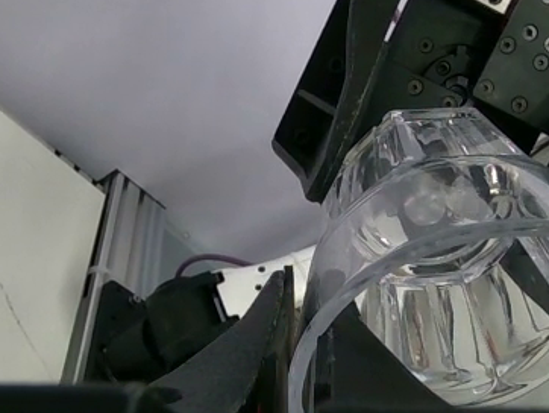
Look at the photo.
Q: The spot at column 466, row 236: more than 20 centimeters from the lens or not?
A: No.
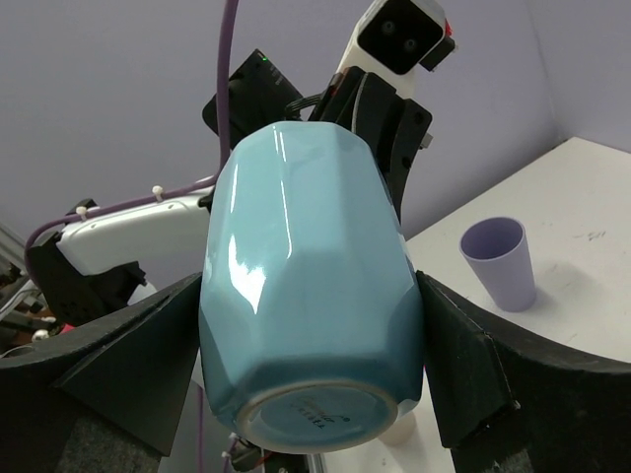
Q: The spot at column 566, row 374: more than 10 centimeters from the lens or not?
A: No.
